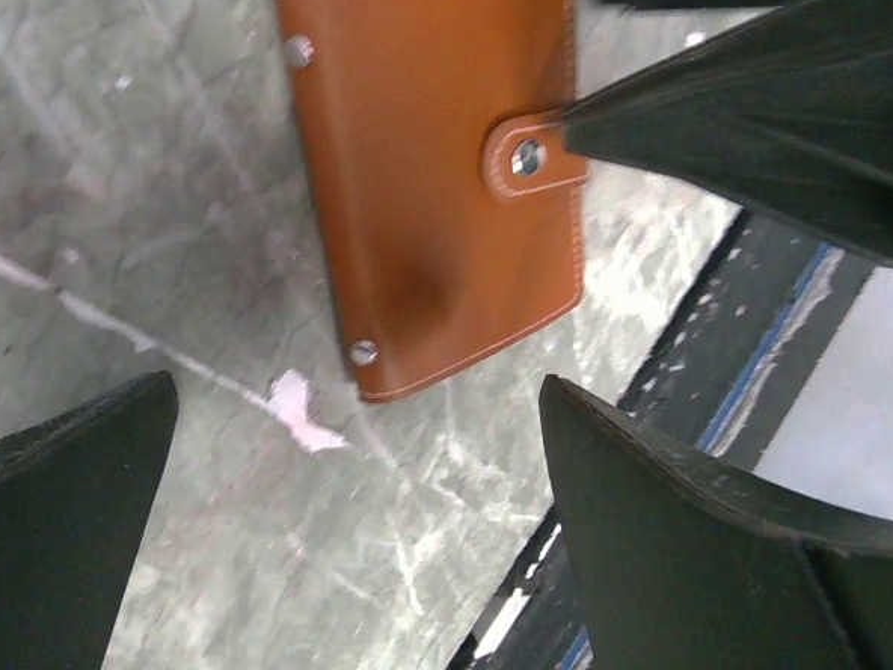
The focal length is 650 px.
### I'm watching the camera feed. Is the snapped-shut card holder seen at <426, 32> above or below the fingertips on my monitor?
Above.

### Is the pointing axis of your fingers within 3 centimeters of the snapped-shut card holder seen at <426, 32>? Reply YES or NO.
NO.

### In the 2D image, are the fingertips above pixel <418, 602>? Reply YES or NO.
YES.

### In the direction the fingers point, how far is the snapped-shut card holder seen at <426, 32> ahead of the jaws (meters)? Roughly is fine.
About 0.06 meters.

